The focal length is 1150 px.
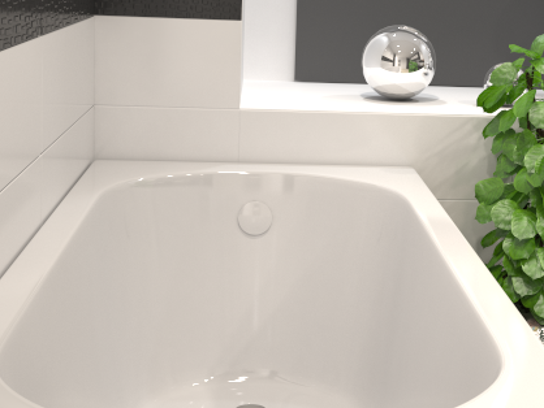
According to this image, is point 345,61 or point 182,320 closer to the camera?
point 182,320

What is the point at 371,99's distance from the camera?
4.01 metres

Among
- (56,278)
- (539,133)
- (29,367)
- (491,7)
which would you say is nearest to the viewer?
(29,367)

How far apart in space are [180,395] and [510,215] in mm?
1117

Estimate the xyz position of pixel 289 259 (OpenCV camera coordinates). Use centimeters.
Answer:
(6, 17, 358)

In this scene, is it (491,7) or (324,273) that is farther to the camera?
(491,7)

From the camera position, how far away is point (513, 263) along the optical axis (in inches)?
134

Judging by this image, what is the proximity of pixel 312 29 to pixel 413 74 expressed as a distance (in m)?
0.69

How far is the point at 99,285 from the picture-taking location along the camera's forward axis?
10.0 feet

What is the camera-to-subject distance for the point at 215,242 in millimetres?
3572

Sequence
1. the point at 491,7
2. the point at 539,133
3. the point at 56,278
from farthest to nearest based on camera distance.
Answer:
the point at 491,7
the point at 539,133
the point at 56,278

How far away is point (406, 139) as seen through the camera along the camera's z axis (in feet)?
12.1

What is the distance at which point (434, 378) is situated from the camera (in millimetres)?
2525

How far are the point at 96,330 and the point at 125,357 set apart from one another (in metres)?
0.38

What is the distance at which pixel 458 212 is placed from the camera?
3.75 metres

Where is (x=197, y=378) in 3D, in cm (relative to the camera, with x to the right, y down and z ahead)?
(-22, 53, 357)

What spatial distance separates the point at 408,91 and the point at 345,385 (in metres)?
1.05

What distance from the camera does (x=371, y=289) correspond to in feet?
11.2

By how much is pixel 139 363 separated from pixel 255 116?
2.77 feet

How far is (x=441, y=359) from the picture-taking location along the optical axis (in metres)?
2.47

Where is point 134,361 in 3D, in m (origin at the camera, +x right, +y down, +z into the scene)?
(-0.39, 0.45, 3.39)

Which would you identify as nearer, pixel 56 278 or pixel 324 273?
pixel 56 278

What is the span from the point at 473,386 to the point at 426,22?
99.3 inches
